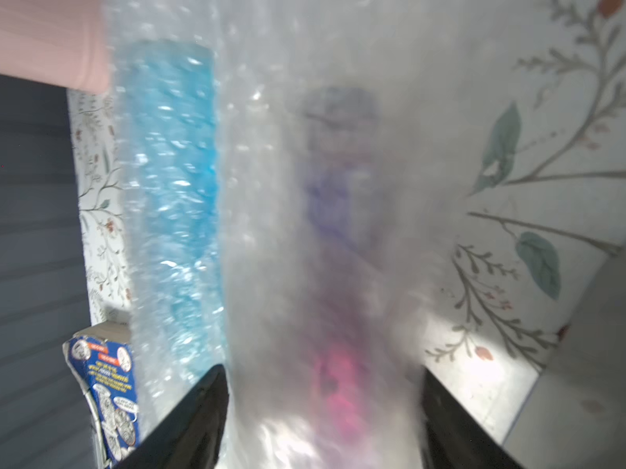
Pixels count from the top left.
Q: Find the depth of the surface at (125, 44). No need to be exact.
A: Roughly 4 inches.
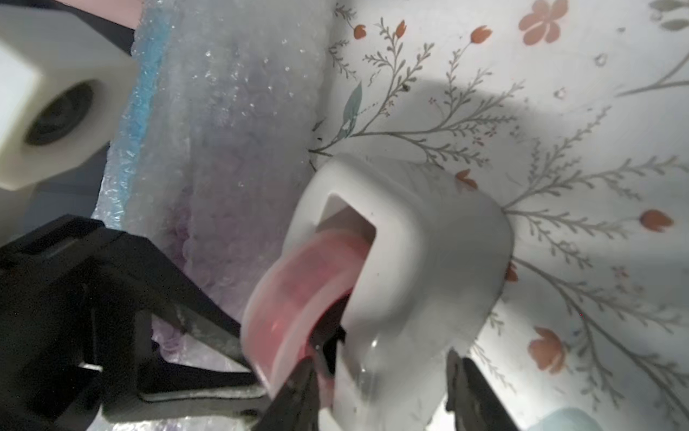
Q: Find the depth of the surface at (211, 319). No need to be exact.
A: Roughly 5 inches.
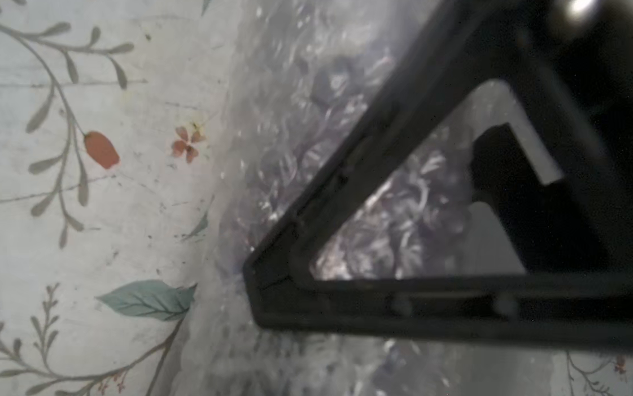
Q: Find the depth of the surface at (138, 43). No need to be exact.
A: Roughly 4 inches.
